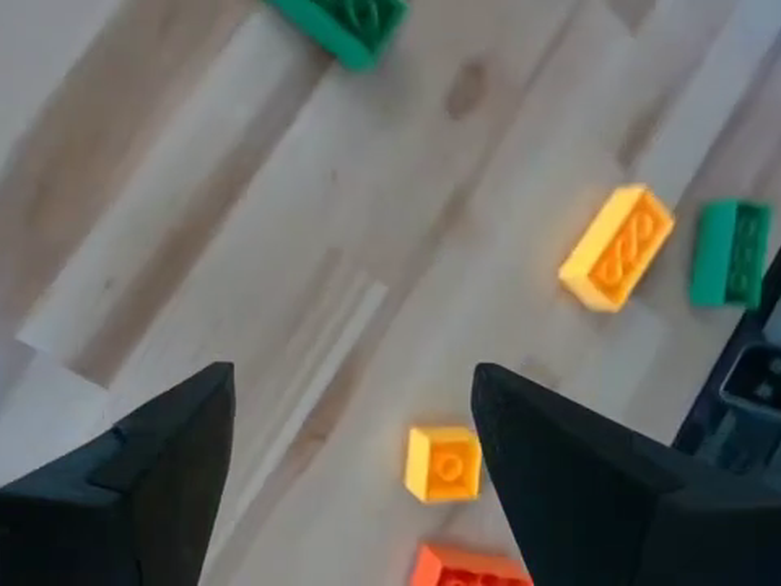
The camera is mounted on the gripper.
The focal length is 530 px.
Q1. If a detector's box slid from the small orange block at (607, 262) onto the green brick at (733, 220) by mistake, did it slide right or left?
A1. Right.

Q2. A vertical line starts at the photo's centre and slides sideways. To cross the small orange block at (607, 262) before reaching a side edge, which way should it slide, right or left?
A2. Right.

Q3. After trading the spots of the yellow block at (445, 450) and the green brick at (733, 220), which way would the green brick at (733, 220) have moved in the picture, left or right?
A3. Left.

